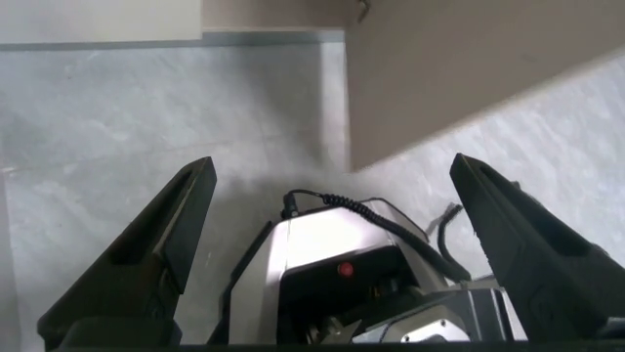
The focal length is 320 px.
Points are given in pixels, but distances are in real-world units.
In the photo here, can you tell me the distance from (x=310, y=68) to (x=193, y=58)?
32.2 centimetres

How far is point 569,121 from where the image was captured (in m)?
1.350

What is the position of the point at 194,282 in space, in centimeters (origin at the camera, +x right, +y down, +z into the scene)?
(-27.5, 23.7, 73.8)

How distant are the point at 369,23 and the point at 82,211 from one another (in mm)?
783

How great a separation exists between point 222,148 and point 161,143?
0.142 m

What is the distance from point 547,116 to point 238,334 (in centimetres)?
143.3

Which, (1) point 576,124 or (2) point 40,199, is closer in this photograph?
(2) point 40,199

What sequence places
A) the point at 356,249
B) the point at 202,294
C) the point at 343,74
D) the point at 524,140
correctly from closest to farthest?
the point at 356,249, the point at 202,294, the point at 343,74, the point at 524,140

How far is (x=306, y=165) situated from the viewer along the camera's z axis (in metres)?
0.889

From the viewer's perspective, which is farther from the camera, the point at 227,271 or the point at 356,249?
the point at 227,271

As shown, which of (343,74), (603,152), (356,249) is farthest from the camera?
(603,152)

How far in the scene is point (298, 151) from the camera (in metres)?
0.887

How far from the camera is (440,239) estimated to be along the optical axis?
39.39 inches

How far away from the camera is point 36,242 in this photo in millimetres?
645

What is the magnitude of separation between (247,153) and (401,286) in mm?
493

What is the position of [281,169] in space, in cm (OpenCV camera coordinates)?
(-8.3, -2.9, 86.0)

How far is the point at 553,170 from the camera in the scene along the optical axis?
1270 mm

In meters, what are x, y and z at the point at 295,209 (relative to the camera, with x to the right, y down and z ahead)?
(-0.034, 0.058, 0.626)

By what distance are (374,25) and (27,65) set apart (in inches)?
30.86

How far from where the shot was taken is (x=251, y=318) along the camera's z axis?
0.541m

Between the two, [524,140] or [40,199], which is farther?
[524,140]

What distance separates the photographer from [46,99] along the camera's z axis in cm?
69.7

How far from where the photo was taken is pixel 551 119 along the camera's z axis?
1.304 metres
